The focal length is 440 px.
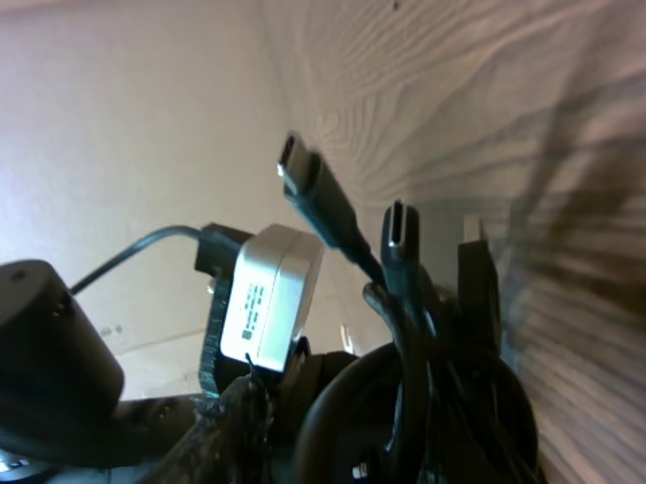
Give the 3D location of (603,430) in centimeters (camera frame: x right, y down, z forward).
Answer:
(7.4, 5.0, 11.3)

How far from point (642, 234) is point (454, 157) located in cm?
7.9

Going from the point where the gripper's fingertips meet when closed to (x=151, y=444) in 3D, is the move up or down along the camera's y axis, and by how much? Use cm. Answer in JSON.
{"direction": "down", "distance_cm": 4.4}

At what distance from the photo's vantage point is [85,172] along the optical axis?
2.656 feet

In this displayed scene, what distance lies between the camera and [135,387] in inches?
34.97

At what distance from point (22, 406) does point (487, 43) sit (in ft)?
0.588

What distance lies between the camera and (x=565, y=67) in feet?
0.301

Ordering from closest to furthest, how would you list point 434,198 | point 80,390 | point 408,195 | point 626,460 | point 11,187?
point 626,460 < point 80,390 < point 434,198 < point 408,195 < point 11,187

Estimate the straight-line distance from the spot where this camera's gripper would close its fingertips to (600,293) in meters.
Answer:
0.067

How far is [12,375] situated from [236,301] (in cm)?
7.3

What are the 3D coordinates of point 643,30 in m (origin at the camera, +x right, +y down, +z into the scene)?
(0.055, -0.036, 0.072)

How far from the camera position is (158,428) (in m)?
0.176

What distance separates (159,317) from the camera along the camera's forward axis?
869 mm

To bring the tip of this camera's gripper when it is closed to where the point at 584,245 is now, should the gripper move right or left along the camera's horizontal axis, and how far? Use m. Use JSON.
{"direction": "right", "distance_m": 0.060}

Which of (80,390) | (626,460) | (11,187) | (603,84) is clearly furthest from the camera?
(11,187)

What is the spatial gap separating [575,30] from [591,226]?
0.138 ft

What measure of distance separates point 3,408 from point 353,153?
0.803ft

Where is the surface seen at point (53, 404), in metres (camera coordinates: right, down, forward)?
(-0.092, 0.055, 0.150)

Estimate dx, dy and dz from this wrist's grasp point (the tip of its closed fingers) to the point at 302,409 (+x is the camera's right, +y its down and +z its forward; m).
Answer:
(-0.010, 0.027, 0.066)

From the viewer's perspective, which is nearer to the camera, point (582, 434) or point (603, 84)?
point (603, 84)

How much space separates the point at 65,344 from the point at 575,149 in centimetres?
16.8

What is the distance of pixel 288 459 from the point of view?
0.140 meters

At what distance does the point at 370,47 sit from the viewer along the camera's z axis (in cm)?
21.6

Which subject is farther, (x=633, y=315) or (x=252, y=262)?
(x=252, y=262)

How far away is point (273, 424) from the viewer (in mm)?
153

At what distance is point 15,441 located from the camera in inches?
5.60

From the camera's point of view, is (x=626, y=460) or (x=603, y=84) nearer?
(x=603, y=84)
